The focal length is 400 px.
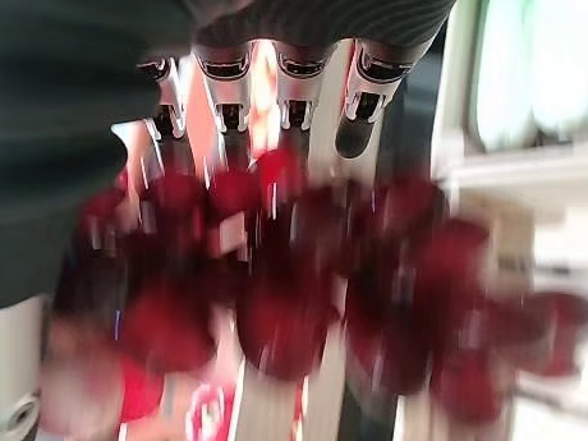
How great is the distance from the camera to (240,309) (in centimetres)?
11.5

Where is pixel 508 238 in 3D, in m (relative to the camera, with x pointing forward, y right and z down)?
(0.524, 0.262, 0.024)

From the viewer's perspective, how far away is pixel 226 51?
11.6 cm

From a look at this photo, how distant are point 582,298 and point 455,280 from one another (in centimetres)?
3.6

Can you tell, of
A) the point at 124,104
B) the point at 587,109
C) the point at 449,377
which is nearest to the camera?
the point at 124,104

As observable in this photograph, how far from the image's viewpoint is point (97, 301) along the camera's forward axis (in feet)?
0.35

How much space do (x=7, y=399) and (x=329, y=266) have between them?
0.08 metres

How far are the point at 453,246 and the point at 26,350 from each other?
4.14 inches

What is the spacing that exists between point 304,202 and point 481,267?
53mm

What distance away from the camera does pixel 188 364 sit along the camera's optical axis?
11.1 cm

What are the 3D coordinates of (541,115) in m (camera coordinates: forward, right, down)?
(0.448, 0.249, -0.104)

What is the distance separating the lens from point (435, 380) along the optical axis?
0.341ft

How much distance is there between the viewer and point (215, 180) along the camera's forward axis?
0.431 ft

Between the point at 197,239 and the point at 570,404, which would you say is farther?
the point at 570,404

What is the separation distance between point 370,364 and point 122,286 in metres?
0.07

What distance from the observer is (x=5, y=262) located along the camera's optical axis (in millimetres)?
58

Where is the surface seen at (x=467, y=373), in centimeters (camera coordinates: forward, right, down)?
(10.3, 4.4, 3.9)

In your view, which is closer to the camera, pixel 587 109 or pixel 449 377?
pixel 449 377

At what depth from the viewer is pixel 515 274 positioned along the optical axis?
51.3cm

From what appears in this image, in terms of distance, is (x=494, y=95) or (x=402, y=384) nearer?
(x=402, y=384)

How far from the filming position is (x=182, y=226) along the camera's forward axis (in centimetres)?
12.3

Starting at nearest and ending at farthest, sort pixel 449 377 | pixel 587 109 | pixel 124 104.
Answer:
pixel 124 104, pixel 449 377, pixel 587 109

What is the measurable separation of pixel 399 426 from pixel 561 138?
0.33 m
